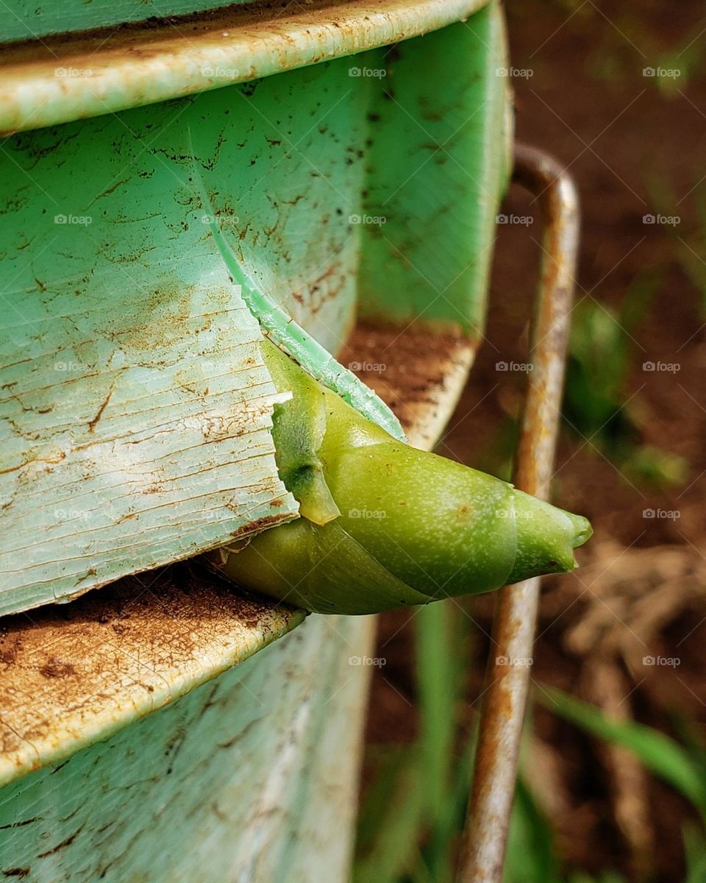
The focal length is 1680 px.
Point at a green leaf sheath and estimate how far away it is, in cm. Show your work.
Location: (389, 516)
Edges: (283, 481), (574, 564)
Span in pixels = √((574 − 283)² + (564 − 481)²) = 303 px
Real span ≈ 5.8 cm
Distance from the camera = focal length × real span / span in pixels = 1680 × 5.8 / 303 = 32.2 cm
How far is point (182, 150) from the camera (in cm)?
32.0
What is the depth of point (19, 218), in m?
0.299
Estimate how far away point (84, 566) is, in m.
0.315
